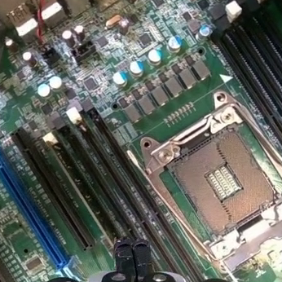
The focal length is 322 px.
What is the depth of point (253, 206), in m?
0.205
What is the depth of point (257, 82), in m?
0.206
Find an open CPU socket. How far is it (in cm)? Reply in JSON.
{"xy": [224, 184], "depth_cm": 20.7}
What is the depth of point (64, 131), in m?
0.199
